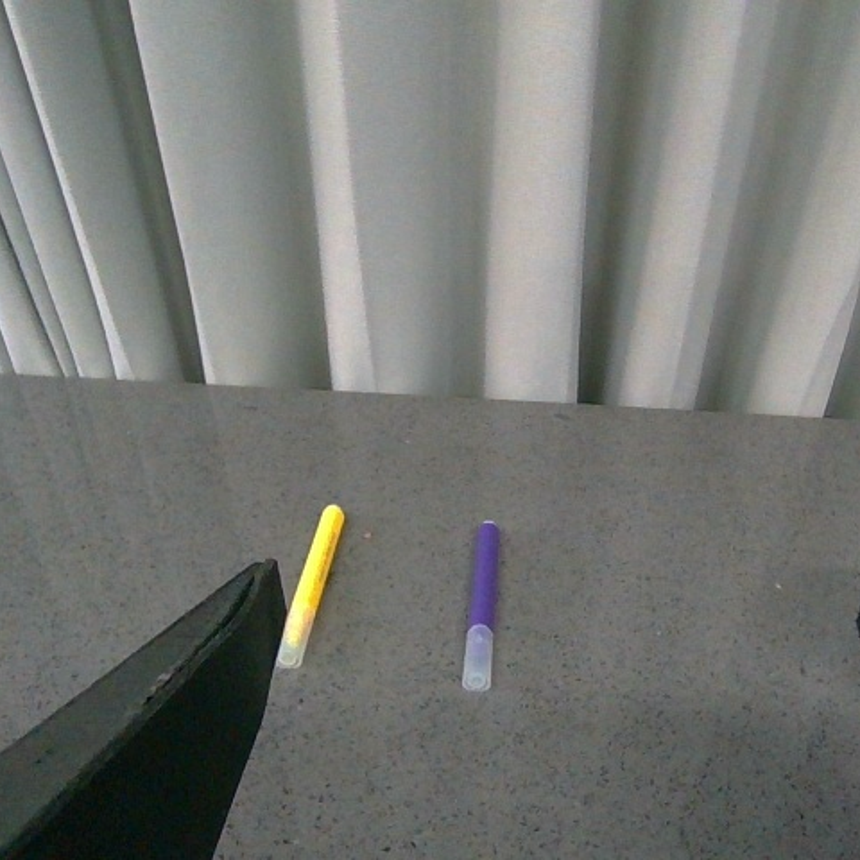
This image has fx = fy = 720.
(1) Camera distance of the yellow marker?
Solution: 43.5 cm
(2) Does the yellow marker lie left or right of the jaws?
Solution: left
